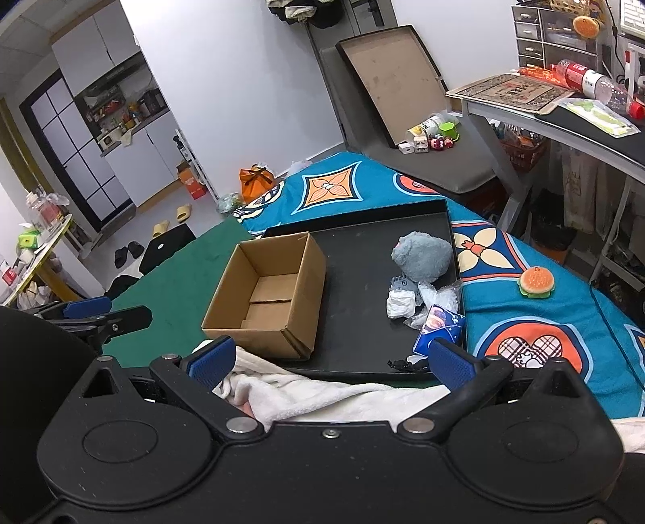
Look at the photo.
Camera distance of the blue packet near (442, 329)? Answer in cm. Depth: 37.9 cm.
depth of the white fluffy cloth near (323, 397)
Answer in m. Somewhere near 0.355 m.
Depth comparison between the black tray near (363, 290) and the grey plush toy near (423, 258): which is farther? The black tray is the more distant one.
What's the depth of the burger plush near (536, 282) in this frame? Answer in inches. Depth: 14.9 in.
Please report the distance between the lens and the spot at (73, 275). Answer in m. Around 1.397 m.
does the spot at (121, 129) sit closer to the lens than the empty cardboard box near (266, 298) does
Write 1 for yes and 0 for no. 0
